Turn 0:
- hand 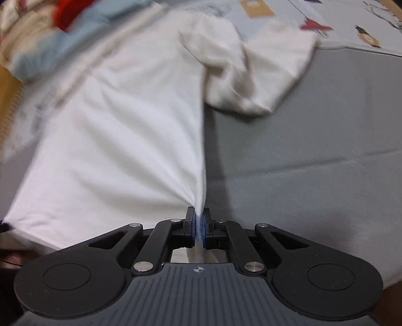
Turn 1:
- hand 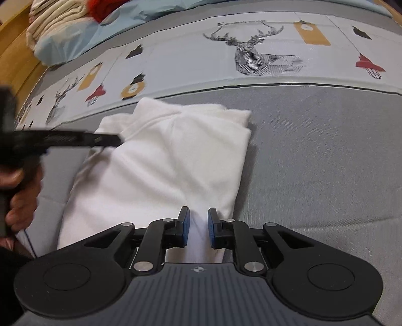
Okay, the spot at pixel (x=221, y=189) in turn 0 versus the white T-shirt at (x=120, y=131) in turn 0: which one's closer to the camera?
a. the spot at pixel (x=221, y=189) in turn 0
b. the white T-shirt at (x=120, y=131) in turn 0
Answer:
a
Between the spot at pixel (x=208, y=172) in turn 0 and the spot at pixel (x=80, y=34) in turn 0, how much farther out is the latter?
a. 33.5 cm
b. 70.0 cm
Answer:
a
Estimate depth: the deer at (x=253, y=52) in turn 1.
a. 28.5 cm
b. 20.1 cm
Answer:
a
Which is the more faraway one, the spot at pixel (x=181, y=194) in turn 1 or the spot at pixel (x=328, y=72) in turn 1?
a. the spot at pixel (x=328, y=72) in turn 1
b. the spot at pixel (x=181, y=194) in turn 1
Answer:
a
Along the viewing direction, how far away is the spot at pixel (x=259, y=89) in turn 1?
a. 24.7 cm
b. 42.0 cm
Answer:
a
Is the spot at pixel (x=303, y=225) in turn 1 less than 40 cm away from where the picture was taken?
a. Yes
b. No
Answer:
a
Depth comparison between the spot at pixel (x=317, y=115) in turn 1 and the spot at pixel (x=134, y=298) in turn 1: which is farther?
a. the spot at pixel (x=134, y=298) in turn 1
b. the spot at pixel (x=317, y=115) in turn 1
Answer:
b
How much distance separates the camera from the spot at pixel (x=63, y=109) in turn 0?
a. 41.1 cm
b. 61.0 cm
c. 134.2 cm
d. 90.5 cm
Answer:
a
